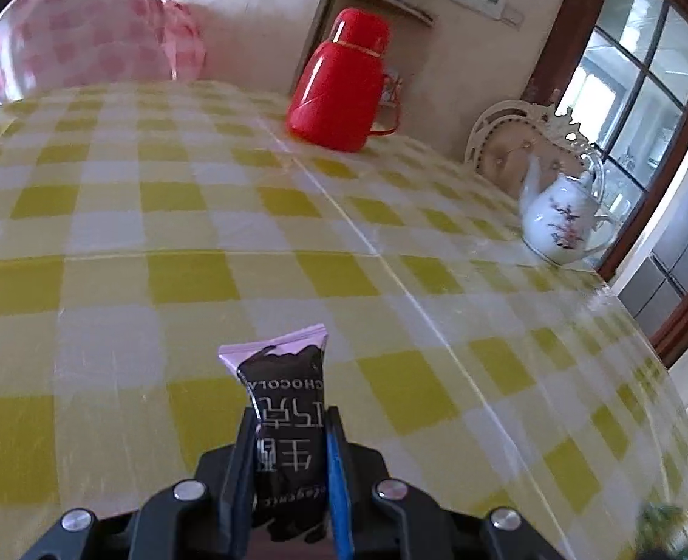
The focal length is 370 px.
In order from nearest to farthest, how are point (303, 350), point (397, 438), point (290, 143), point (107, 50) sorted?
point (303, 350) < point (397, 438) < point (290, 143) < point (107, 50)

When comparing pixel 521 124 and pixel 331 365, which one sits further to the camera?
pixel 521 124

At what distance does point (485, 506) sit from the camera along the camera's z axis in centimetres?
17.3

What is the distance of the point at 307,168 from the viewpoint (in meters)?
0.457

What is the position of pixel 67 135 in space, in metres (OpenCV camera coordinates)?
(-0.320, -0.188, 0.336)

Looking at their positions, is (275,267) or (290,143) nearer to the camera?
(275,267)

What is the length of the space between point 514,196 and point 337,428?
52.45 inches

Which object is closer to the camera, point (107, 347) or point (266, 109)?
point (107, 347)

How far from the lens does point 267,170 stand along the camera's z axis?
1.336 ft

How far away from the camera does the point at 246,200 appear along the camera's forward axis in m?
0.334

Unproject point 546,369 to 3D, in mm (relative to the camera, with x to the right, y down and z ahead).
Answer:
(194, 77, 311)

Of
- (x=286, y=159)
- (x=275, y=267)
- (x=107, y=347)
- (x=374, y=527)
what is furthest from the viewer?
(x=286, y=159)

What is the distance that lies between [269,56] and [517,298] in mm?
1063

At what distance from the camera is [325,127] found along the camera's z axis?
1.791ft

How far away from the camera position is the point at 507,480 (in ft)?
0.632

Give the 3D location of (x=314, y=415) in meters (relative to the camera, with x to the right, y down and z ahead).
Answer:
(-0.008, 0.039, 0.104)

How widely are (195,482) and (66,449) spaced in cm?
9.4

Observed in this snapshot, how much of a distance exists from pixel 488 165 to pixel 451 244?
3.289 feet

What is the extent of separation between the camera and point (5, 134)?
0.987 feet

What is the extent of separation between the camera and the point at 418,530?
6.1 cm

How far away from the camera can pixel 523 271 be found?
483 mm

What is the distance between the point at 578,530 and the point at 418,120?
4.578 feet

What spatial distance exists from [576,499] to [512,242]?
428 mm
